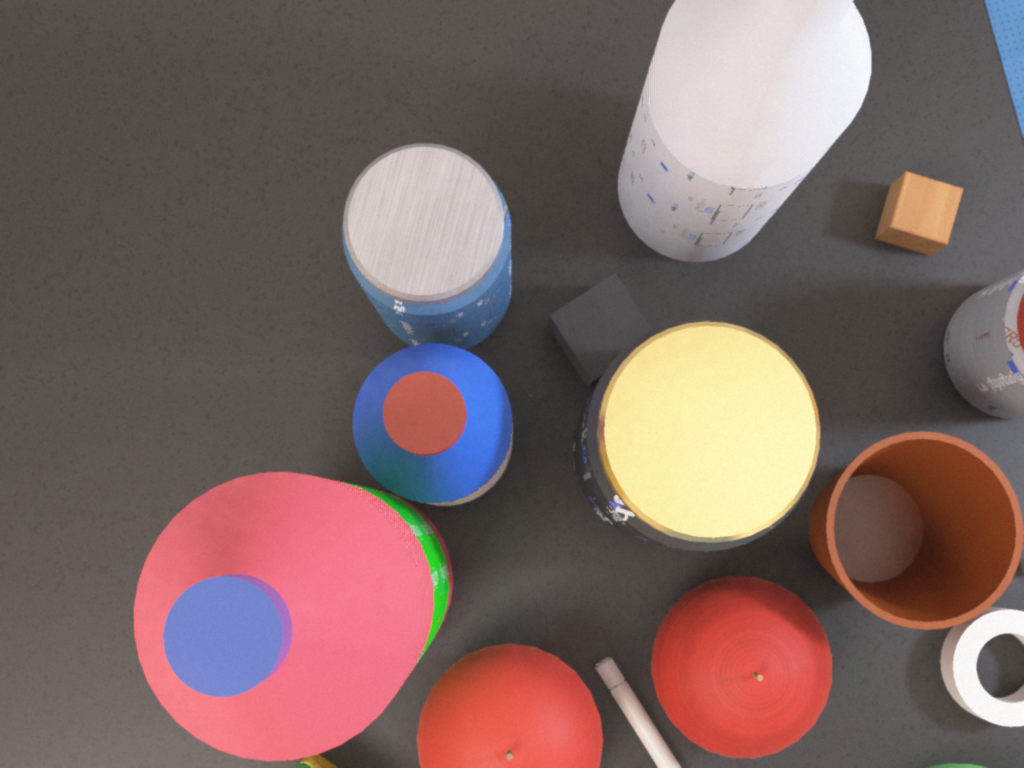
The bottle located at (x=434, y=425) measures 0.063 m across.
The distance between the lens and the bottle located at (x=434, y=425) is 0.495 m.
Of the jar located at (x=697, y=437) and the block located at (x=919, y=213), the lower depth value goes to the jar.
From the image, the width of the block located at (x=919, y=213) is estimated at 0.032 m.
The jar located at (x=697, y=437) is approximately 0.090 m in width.
